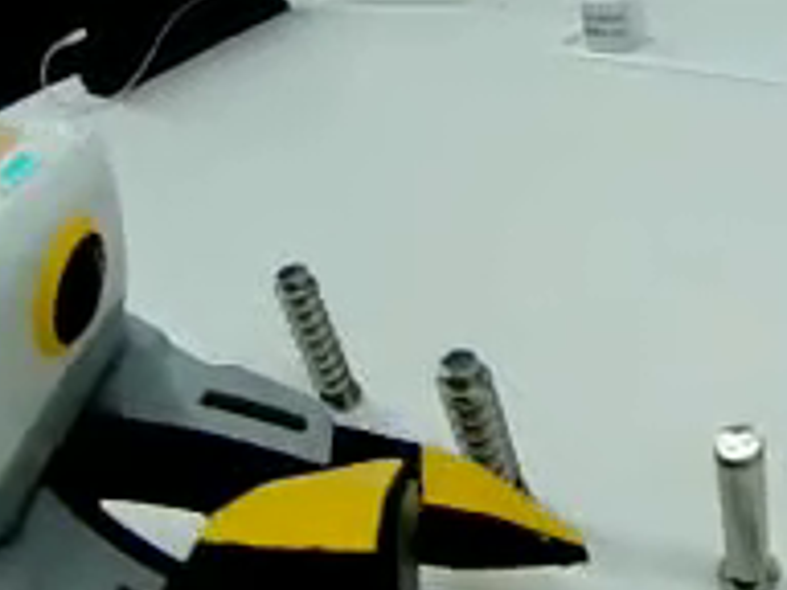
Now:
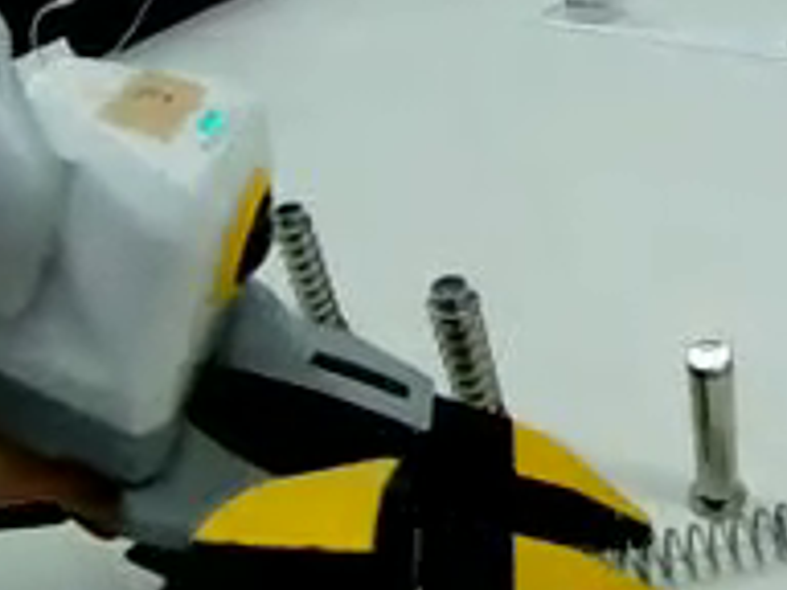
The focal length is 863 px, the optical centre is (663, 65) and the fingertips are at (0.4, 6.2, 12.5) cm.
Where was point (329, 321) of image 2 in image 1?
[335, 383]
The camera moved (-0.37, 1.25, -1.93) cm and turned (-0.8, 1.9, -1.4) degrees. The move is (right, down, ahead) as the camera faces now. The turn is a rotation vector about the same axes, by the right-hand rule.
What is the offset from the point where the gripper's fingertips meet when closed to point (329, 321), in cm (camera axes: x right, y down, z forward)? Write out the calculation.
Match in image 1: (335, 383)
Lens distortion: too large to triangulate
Depth by eye ≈ 29.6 cm
Right of the camera ≈ -12.5 cm
Down from the camera ≈ 9.6 cm
Offset = (right, down, depth) − fingertips = (-12.5, 9.6, 29.6) − (0.4, 6.2, 12.5) = (-12.9, 3.4, 17.1) cm
Would the fingertips close on that exact spot? no
